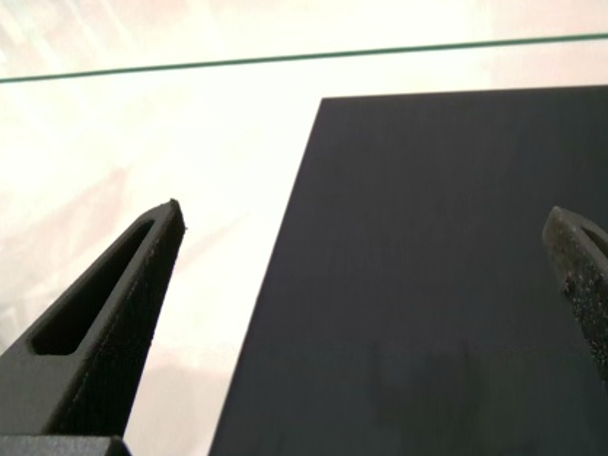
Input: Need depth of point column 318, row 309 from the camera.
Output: Roughly 62.1 centimetres.
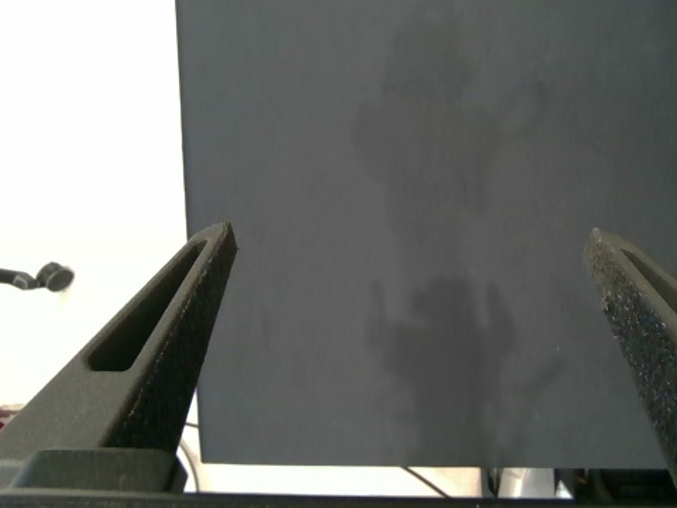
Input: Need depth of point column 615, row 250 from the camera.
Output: Roughly 10.7 centimetres.
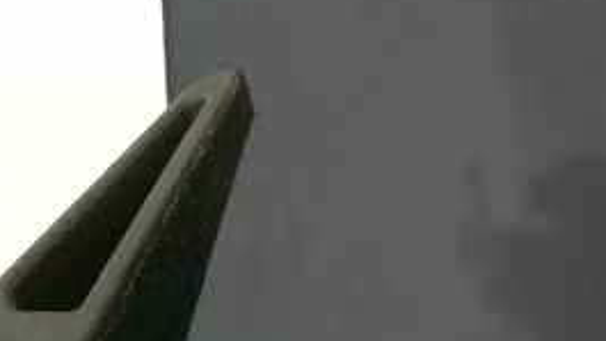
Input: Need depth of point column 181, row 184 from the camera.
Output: Roughly 10.2 centimetres.
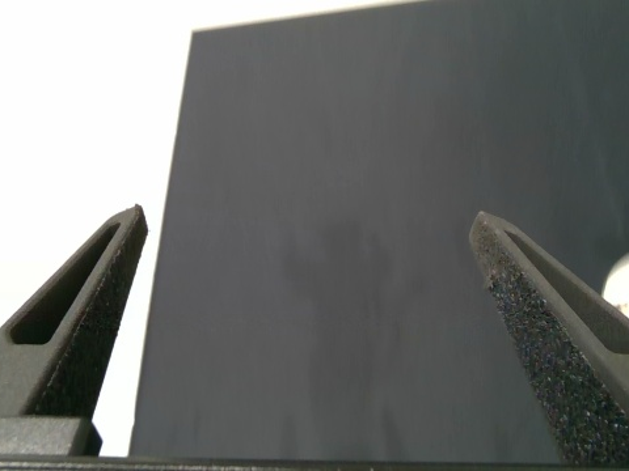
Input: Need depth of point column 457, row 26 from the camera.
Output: Roughly 68.4 centimetres.
